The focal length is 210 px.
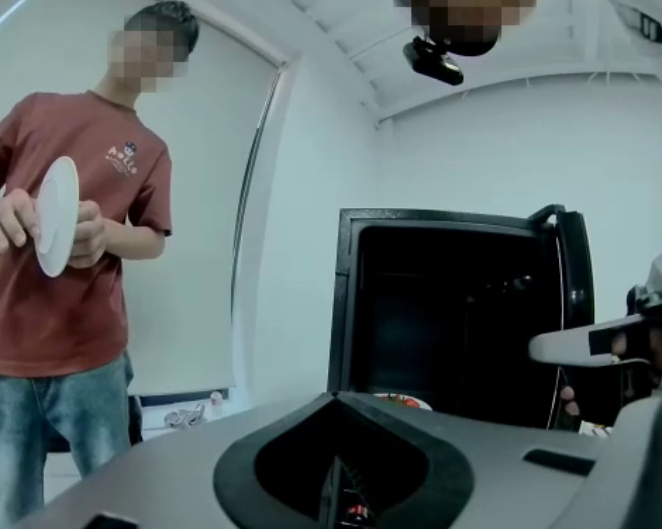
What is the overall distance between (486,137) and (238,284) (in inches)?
76.06

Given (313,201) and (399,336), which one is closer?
(399,336)

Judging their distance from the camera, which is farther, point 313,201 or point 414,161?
point 414,161

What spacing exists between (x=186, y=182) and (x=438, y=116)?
6.362 feet

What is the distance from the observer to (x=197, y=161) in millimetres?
848

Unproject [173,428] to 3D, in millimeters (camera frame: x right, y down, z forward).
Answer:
(-575, 570, 527)

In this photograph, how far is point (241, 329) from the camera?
33.44 inches

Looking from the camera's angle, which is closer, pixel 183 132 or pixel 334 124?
pixel 183 132

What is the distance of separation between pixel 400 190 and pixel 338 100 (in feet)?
2.725

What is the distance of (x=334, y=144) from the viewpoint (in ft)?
4.242

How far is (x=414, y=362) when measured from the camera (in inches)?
20.64

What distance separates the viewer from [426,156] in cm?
157.1

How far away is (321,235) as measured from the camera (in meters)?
1.106

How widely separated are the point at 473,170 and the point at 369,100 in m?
1.114

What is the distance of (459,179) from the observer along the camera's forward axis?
1377mm

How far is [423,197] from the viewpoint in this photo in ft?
5.009

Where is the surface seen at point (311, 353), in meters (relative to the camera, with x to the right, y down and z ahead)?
(-0.093, 0.427, 0.957)

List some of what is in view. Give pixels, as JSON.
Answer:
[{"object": "bare white plate", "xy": [55, 213]}]
